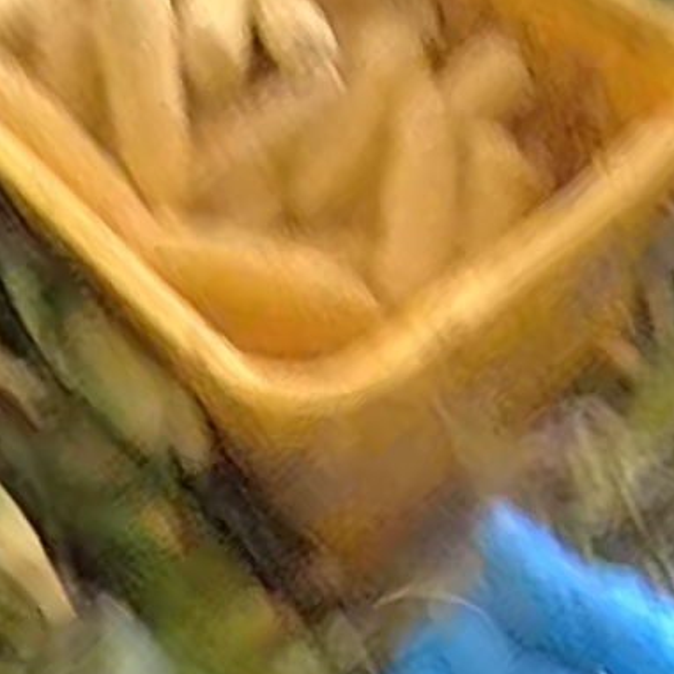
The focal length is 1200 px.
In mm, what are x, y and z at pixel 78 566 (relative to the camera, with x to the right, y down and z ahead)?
(-158, 142, 755)

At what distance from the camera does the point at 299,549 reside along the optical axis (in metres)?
0.86

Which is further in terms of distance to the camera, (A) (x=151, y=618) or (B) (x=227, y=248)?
(B) (x=227, y=248)

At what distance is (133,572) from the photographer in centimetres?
75.9

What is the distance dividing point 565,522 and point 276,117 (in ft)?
1.26

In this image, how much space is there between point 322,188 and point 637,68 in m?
0.25

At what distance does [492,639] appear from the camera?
0.25m

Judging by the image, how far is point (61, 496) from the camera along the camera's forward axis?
2.506 feet

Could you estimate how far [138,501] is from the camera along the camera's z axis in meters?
0.77

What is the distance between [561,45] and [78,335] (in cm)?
42.1

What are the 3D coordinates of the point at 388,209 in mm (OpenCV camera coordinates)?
(38, -93, 883)

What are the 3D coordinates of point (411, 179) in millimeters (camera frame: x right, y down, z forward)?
(55, -114, 876)

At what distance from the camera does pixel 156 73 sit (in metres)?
0.89

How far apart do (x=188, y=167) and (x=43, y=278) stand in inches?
5.27

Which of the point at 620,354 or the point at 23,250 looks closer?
the point at 23,250

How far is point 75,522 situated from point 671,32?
52.7 centimetres

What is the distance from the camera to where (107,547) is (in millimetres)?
755

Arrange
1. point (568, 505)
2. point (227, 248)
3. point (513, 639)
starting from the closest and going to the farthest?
point (513, 639), point (227, 248), point (568, 505)

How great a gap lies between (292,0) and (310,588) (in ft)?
1.45

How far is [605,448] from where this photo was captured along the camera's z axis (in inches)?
38.36

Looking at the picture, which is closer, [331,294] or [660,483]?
[331,294]

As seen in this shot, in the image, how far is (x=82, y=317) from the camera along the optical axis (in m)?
0.87

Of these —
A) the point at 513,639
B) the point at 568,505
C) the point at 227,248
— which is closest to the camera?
the point at 513,639
